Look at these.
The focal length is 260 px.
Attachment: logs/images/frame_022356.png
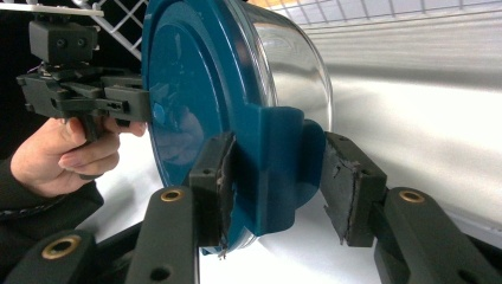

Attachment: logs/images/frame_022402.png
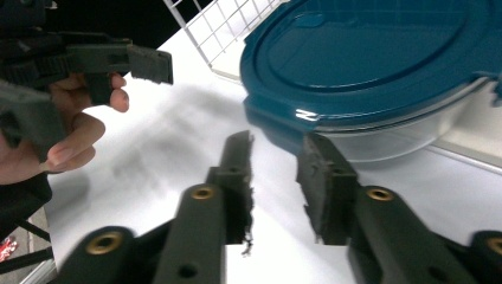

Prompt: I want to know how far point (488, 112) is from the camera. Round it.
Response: 16 centimetres.

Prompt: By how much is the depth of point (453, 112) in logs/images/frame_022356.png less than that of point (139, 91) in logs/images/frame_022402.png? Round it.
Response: 25 centimetres.

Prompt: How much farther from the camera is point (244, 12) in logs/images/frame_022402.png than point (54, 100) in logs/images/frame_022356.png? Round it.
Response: 23 centimetres.

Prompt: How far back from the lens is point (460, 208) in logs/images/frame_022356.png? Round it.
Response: 13 centimetres.

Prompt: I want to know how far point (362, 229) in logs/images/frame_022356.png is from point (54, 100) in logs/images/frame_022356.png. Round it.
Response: 23 centimetres.

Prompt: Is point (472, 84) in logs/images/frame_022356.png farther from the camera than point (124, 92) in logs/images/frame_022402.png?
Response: Nope.

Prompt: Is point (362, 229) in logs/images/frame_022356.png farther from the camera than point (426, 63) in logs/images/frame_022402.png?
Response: Nope.

